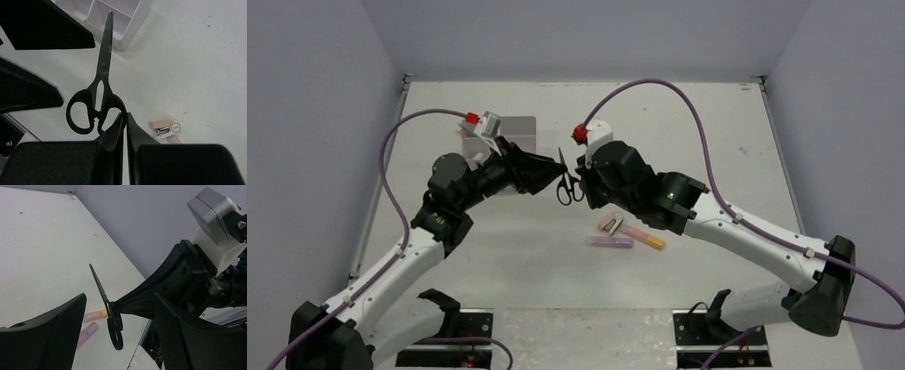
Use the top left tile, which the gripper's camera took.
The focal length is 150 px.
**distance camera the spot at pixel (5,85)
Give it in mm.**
64

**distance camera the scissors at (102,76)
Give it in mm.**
128

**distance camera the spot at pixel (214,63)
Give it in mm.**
373

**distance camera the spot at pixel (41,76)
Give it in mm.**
409

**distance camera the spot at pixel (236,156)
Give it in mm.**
344

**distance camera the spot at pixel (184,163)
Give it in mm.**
31

